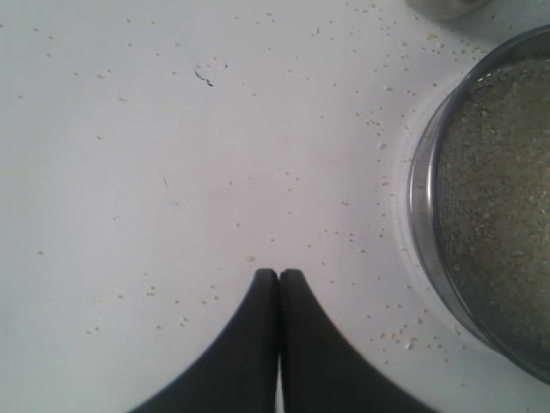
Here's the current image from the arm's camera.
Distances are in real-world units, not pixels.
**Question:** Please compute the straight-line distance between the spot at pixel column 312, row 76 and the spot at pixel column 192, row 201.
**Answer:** The spot at pixel column 312, row 76 and the spot at pixel column 192, row 201 sit about 4.5 in from each other.

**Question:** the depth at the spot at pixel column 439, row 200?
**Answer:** The range from the camera to the spot at pixel column 439, row 200 is 10.6 in.

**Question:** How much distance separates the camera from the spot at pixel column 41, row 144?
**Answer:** The spot at pixel column 41, row 144 has a depth from the camera of 10.1 in.

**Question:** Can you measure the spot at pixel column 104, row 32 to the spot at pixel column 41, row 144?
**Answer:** The distance of the spot at pixel column 104, row 32 from the spot at pixel column 41, row 144 is about 3.2 in.

